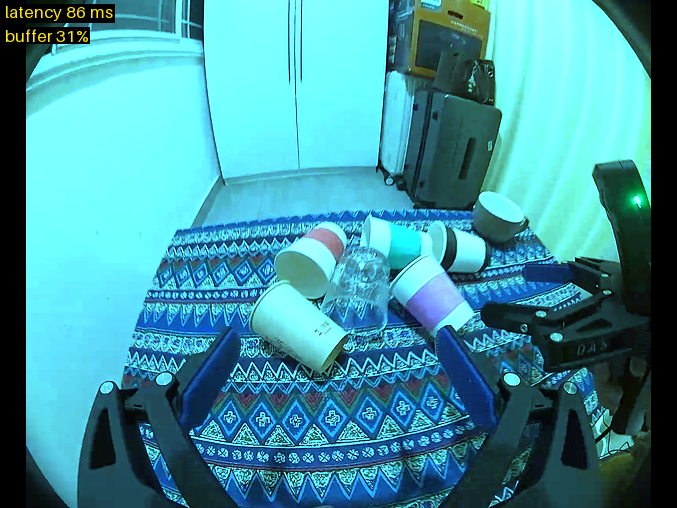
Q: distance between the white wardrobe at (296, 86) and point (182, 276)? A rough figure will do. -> 121 centimetres
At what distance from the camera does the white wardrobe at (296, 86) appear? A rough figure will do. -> 104 centimetres
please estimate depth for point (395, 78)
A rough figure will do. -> 101 centimetres
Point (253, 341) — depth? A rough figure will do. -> 26 centimetres
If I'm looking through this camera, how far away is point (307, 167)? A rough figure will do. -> 142 centimetres
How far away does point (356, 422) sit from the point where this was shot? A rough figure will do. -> 20 centimetres
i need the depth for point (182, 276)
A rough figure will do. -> 33 centimetres
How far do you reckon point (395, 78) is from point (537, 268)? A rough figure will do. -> 130 centimetres
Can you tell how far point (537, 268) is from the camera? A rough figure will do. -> 18 centimetres
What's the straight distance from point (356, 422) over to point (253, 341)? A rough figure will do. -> 15 centimetres
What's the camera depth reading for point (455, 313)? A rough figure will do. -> 24 centimetres
